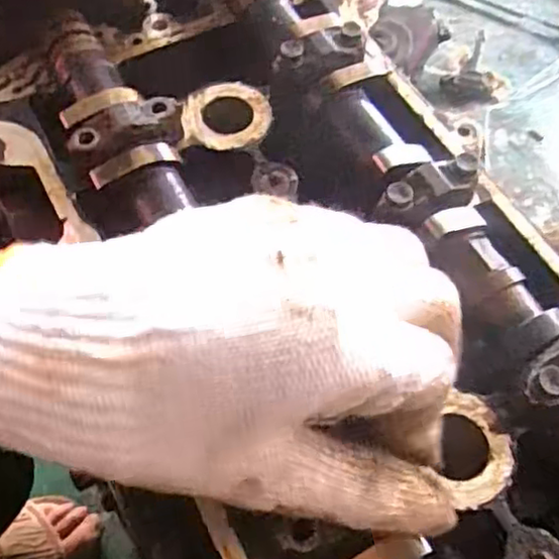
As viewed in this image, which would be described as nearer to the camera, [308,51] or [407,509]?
[407,509]

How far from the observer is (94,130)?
0.277 meters

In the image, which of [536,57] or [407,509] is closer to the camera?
[407,509]

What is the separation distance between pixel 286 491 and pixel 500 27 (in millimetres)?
1275

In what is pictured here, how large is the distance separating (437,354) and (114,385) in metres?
0.085

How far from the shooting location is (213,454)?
167 mm

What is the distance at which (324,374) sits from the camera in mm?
159

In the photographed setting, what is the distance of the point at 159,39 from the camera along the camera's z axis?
33.4cm

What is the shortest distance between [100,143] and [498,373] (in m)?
0.183

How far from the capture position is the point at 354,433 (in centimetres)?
19.0

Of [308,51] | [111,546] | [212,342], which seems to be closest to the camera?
[212,342]

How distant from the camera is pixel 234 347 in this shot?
0.158m

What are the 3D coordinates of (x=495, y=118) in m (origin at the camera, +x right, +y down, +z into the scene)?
(0.366, -0.272, 1.120)

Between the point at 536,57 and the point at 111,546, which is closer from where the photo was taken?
the point at 111,546

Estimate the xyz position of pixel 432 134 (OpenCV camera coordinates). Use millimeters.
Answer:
(72, -68, 311)

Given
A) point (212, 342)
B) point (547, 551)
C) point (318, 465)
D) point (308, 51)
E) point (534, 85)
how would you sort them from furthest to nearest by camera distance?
point (534, 85) > point (308, 51) > point (547, 551) > point (318, 465) > point (212, 342)

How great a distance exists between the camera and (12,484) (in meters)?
0.611

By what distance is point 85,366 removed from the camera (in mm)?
162

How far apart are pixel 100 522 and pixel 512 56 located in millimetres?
1038

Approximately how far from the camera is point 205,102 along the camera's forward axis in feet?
1.032

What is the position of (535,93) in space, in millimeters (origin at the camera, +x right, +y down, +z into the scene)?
(450, -328, 1165)

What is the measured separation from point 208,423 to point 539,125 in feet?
3.624

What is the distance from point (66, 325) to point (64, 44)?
0.650 ft
